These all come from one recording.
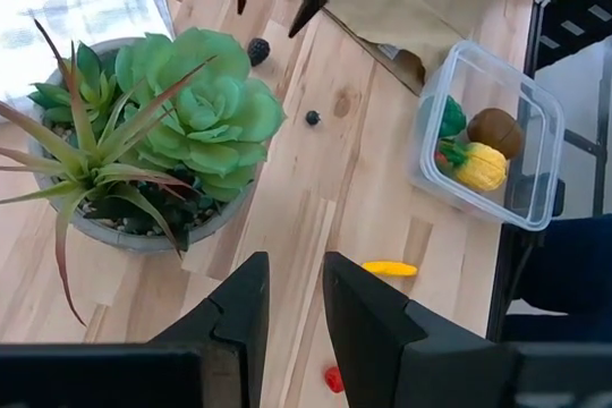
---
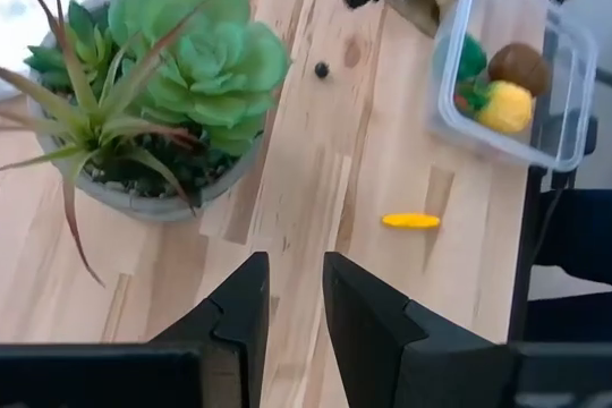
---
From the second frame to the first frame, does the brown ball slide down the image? yes
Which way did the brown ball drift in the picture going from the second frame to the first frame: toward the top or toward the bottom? toward the bottom
